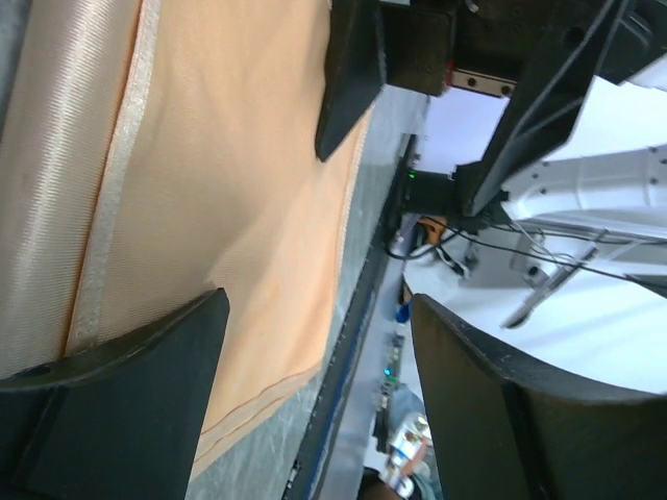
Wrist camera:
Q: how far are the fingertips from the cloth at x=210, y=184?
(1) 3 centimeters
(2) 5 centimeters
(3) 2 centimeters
(2) 5 centimeters
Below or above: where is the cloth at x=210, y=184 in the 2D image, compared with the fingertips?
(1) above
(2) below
(1) above
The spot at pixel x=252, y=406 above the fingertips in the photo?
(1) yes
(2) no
(2) no
